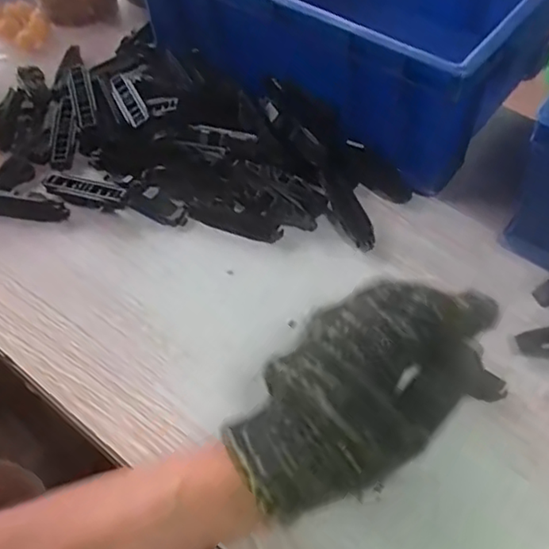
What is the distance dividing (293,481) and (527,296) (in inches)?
9.39

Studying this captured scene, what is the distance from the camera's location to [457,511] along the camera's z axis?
368mm

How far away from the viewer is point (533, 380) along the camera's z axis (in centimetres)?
41.6

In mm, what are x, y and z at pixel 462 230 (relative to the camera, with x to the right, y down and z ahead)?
(152, -36, 503)

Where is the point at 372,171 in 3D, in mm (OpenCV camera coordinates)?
(82, -86, 519)

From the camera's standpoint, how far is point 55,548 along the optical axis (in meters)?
0.306

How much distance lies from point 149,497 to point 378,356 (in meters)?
0.134

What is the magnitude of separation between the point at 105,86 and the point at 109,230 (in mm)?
147

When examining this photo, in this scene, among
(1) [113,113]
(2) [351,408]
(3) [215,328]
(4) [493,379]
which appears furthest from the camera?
(1) [113,113]

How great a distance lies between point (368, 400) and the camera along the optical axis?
31.6 centimetres

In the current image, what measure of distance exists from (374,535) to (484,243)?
24.2 centimetres

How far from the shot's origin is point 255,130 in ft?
1.713

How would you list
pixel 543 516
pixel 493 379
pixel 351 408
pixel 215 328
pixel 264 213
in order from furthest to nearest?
pixel 264 213 > pixel 215 328 > pixel 493 379 > pixel 543 516 > pixel 351 408

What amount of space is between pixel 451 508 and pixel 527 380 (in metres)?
0.103

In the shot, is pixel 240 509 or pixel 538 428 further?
pixel 538 428

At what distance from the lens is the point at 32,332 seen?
1.499 feet

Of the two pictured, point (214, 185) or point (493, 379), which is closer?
point (493, 379)

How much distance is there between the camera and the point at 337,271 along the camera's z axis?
1.557 ft

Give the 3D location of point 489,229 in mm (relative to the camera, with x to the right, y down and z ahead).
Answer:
(174, -36, 503)

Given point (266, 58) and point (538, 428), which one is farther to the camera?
point (266, 58)

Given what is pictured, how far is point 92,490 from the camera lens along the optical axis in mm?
330

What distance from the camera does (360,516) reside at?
369 mm

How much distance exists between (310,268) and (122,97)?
229 mm
